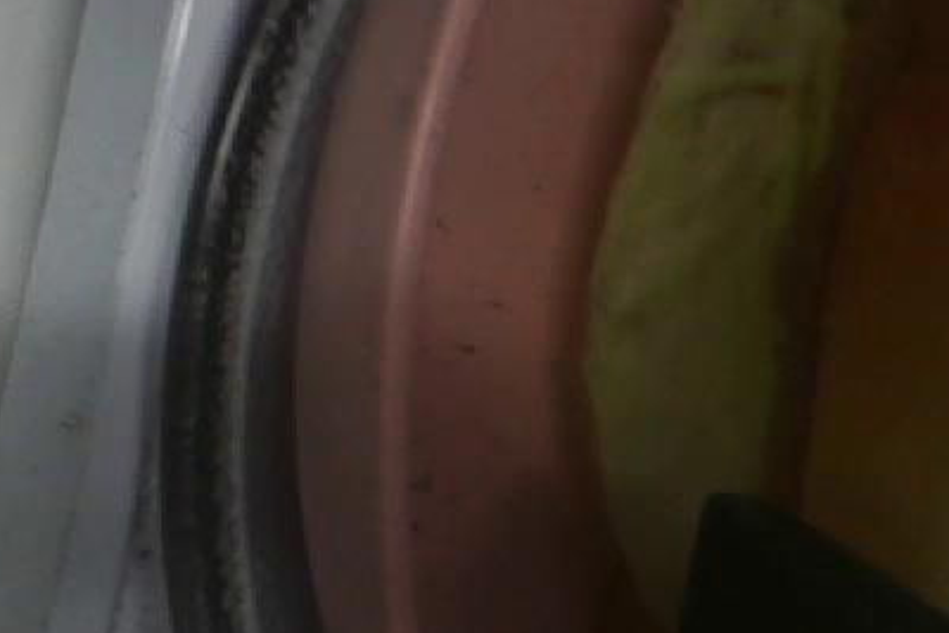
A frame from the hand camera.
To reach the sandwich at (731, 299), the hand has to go right.
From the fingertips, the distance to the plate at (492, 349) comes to 5 cm.
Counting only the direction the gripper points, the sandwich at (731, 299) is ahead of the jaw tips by 4 cm.
